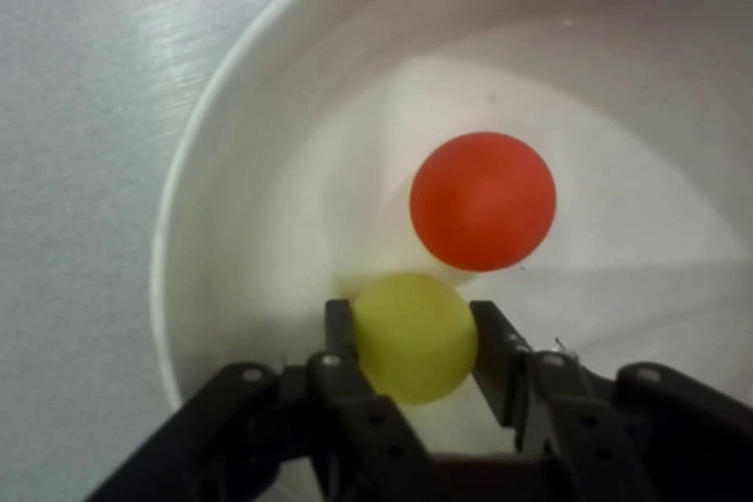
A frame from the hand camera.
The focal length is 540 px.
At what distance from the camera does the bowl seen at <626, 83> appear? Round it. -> The camera is 6 in from the bowl seen at <626, 83>.
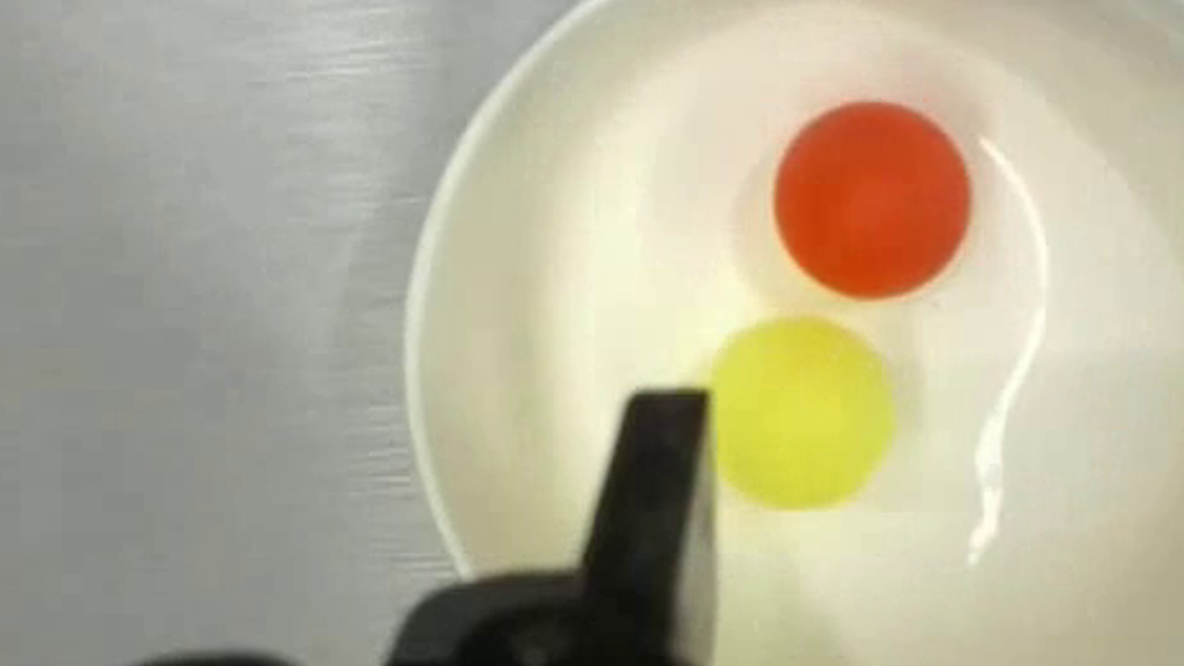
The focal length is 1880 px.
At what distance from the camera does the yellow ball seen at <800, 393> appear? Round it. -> The camera is 15 in from the yellow ball seen at <800, 393>.
